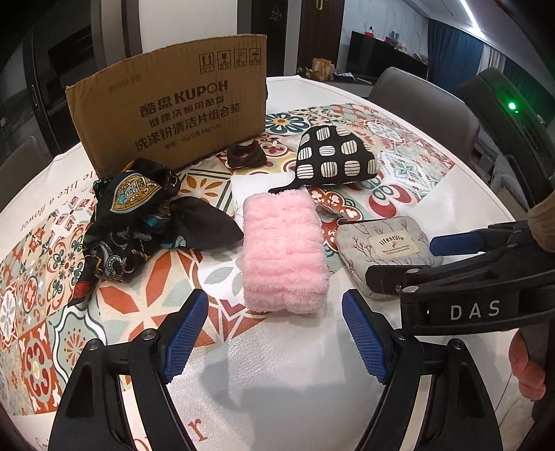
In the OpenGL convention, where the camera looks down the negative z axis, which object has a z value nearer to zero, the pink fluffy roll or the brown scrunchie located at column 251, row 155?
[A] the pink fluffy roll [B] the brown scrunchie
A
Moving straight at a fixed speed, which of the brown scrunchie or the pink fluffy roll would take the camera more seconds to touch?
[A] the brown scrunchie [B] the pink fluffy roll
A
